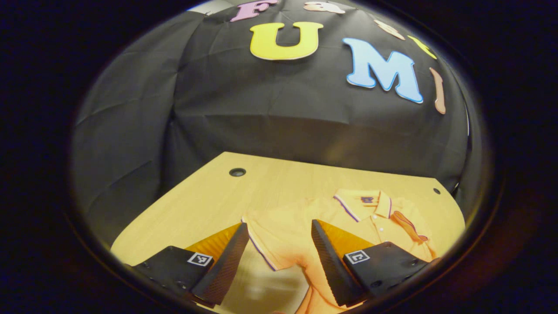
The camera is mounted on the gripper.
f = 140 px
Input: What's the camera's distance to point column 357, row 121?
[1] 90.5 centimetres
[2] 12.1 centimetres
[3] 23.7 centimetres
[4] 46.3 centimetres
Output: [4] 46.3 centimetres
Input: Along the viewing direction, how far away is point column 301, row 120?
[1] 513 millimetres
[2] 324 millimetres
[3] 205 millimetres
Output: [1] 513 millimetres
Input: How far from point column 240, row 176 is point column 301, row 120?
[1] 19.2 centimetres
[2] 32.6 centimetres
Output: [2] 32.6 centimetres
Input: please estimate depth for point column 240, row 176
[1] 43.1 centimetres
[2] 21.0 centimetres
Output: [1] 43.1 centimetres
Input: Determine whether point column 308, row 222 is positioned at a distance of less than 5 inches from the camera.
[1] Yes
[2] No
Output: [2] No
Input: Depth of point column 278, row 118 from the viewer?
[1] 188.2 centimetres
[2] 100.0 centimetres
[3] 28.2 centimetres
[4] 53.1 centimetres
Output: [4] 53.1 centimetres
